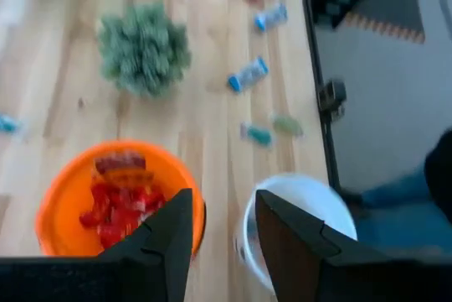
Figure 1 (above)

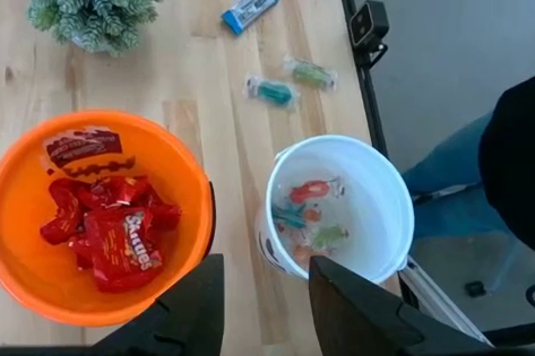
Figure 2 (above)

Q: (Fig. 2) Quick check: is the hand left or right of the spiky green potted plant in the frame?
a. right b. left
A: a
